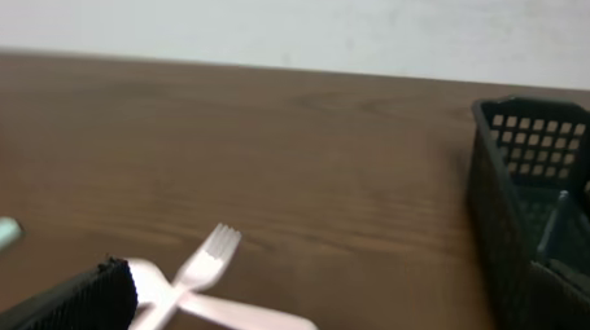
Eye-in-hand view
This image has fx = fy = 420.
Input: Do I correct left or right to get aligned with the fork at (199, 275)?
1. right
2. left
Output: 2. left
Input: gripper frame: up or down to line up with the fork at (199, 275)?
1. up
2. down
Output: 2. down
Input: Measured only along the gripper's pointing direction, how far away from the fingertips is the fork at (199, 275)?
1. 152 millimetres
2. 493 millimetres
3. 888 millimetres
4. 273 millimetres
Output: 1. 152 millimetres
